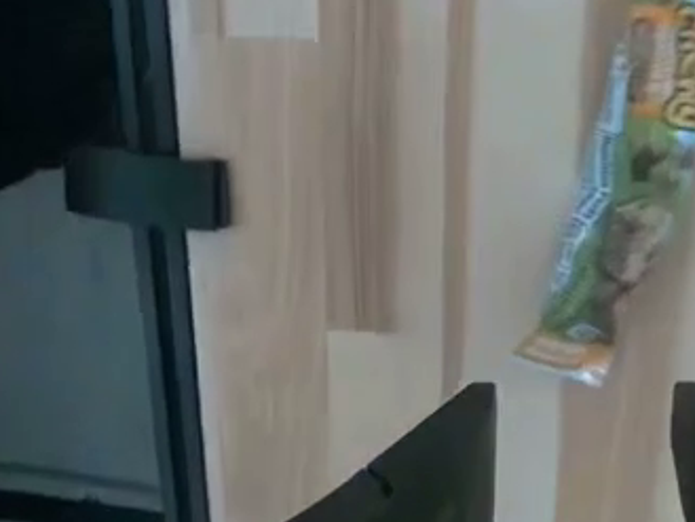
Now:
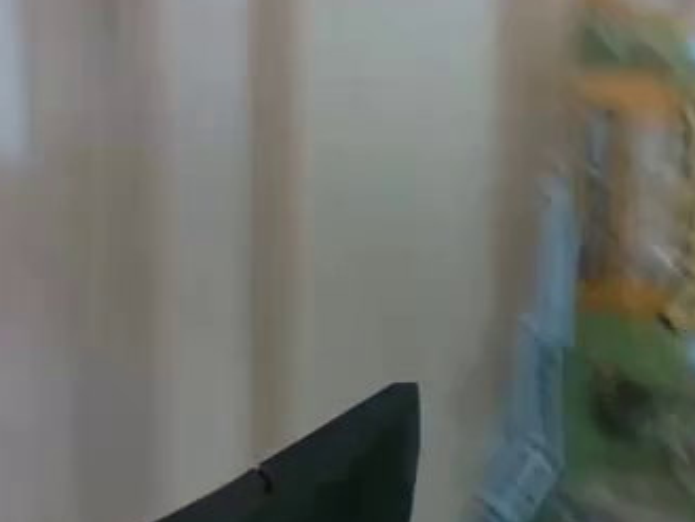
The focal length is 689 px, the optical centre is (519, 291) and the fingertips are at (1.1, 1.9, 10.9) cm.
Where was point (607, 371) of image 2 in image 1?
[636, 143]
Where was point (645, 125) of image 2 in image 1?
[661, 27]
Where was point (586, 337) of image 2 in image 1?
[628, 127]
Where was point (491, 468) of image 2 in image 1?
[573, 199]
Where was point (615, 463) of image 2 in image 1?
[637, 192]
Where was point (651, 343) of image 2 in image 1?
[658, 130]
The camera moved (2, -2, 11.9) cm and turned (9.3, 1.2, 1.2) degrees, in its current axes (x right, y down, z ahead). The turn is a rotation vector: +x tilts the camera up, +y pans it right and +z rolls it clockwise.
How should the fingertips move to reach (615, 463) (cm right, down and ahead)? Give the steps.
Same point in image 1: (637, 192)
Lens distortion: small
With the camera's turn undone = (637, 192) rotated by (-9.3, -1.2, -1.2) degrees = (620, 302)
Shift in y = 302 - 463 = -161 px
Pixels from centre = 302 - 291 = 11 px
Depth = (focal length · move down - pixels from centre · move ahead) / shift = (689 · (-2) - 11 · 11.9) / (-161) = (-1378 - 130.9) / (-161) = -1508.9 / (-161) = 9.4 cm
Right of the camera = (x - centre x) · depth / focal length = (615 - 519) · 9.4 / 689 = 1.3 cm
Down from the camera = (y - centre y) · depth / focal length = (463 - 291) · 9.4 / 689 = 2.3 cm
Offset = (right, down, depth) - fingertips = (1.3, 2.3, 9.4) - (1.1, 1.9, 10.9) = (0.2, 0.4, -1.5) cm
Would the fingertips close on that exact spot? yes
